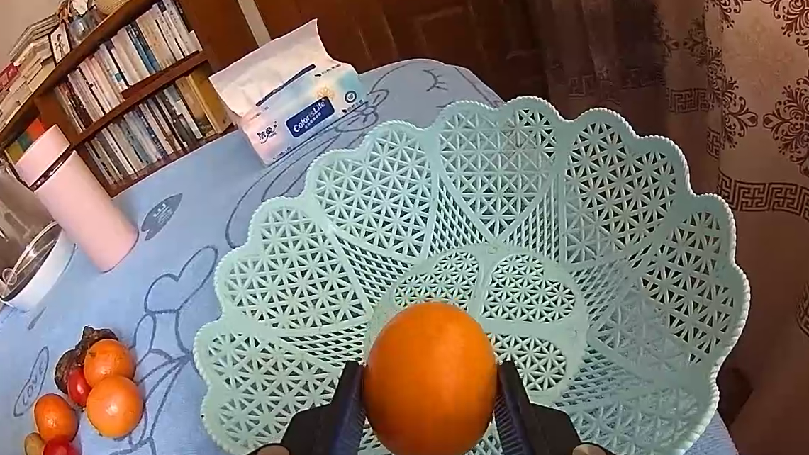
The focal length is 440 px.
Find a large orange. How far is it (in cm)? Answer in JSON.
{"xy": [429, 388], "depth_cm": 10.3}
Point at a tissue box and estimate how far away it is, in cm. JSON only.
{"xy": [287, 90], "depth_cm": 38.5}
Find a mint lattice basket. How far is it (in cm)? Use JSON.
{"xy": [574, 237], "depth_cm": 20.3}
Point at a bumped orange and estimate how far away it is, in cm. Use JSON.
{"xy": [105, 358], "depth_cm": 22.8}
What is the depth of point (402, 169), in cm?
23.9
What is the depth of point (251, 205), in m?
0.343
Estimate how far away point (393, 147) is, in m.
0.236
